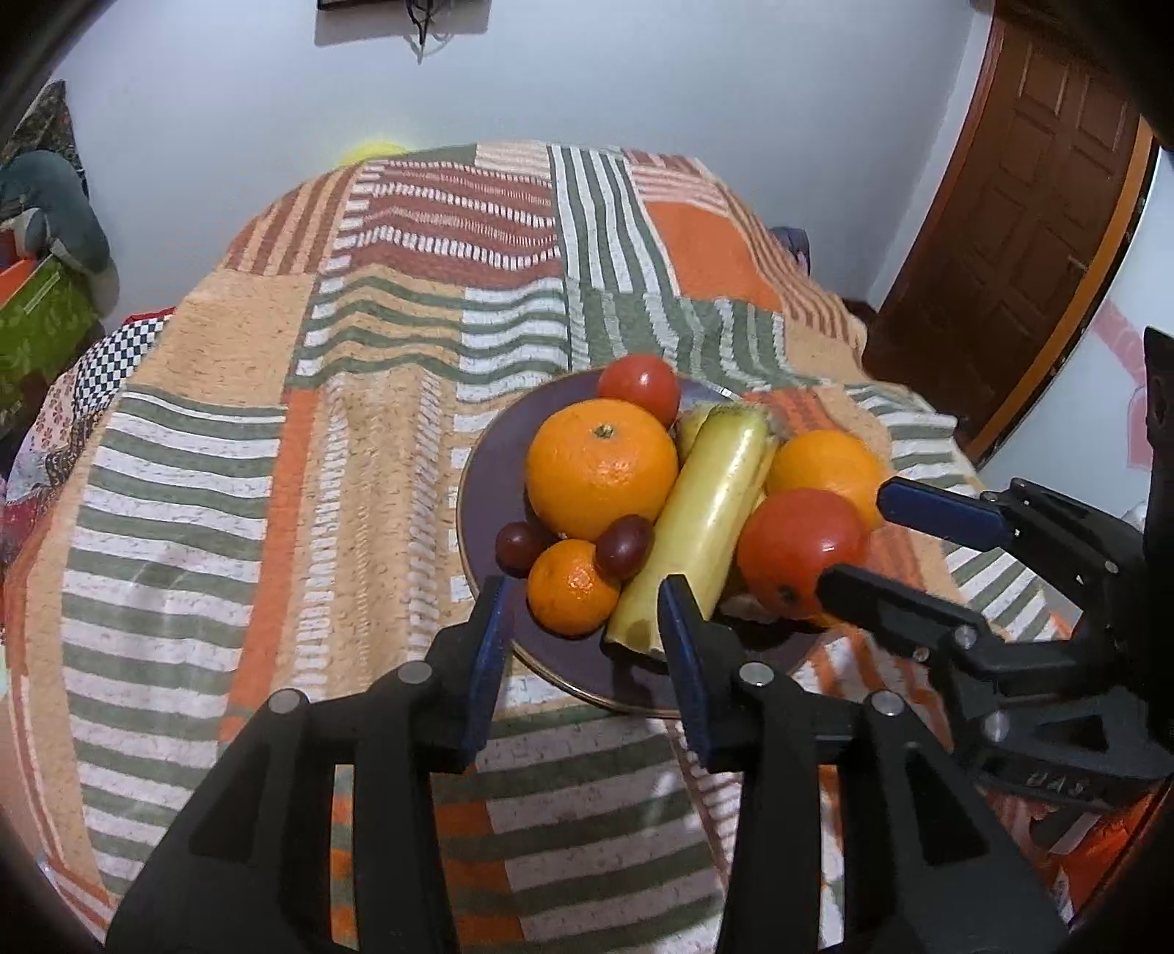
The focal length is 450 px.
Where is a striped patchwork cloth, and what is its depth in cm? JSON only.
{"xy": [250, 528], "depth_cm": 18.4}
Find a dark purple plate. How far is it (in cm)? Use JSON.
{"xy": [613, 677], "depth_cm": 16.4}
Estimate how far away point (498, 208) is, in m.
0.354
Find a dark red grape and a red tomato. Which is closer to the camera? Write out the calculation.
Dark red grape: pixel (621, 548), depth ≈ 15.8 cm
Red tomato: pixel (637, 379), depth ≈ 21.9 cm
Comparison: 15.8 < 21.9
Closer to the camera: dark red grape
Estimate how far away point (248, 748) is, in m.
0.050
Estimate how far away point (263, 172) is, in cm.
70.7
